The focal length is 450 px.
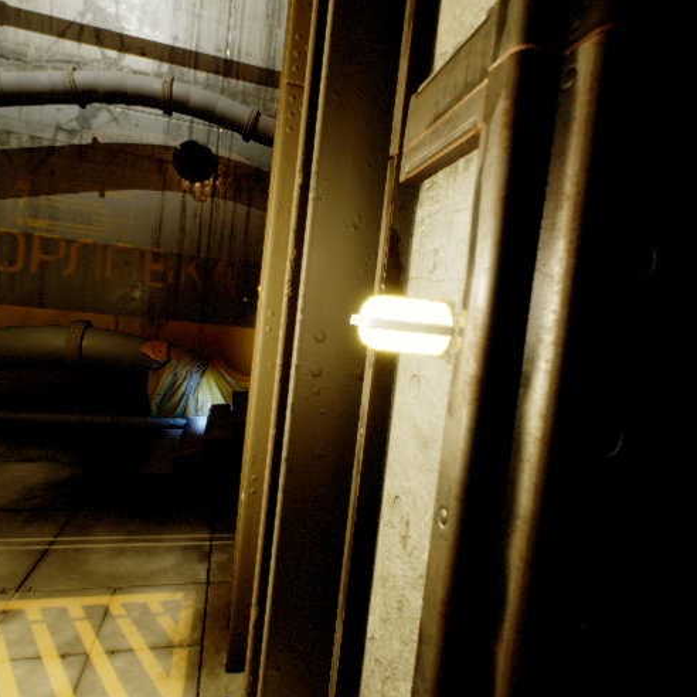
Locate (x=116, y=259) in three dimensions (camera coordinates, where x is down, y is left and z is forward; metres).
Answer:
(-1.78, 4.64, 9.10)

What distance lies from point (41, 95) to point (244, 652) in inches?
347

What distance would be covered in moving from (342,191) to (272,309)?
1.82m

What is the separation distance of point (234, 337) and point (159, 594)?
6372 mm

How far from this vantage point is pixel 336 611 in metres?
1.41

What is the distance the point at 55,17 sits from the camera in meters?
8.39

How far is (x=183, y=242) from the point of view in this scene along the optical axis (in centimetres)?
937

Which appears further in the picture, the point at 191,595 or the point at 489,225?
the point at 191,595

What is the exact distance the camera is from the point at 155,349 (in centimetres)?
842

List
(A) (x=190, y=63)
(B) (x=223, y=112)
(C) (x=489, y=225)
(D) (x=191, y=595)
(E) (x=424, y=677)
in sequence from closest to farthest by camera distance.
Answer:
1. (C) (x=489, y=225)
2. (E) (x=424, y=677)
3. (D) (x=191, y=595)
4. (B) (x=223, y=112)
5. (A) (x=190, y=63)

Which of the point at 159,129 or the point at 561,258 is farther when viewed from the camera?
the point at 159,129

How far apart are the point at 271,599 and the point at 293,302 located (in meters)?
0.98

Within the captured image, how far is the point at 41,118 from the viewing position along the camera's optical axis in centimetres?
852

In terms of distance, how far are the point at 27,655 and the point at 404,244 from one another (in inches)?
154

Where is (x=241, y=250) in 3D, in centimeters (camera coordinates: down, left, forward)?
(-211, 228, 966)

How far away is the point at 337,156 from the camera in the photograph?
1256 millimetres

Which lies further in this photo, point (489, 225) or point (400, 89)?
point (400, 89)

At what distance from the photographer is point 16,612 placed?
3577 mm

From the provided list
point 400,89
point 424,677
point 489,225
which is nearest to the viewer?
point 489,225

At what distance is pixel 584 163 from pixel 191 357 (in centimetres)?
873

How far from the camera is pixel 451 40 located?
3.31 ft

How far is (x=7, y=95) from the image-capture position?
7.39m

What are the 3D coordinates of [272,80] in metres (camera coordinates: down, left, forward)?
(-5.66, 1.59, 9.42)
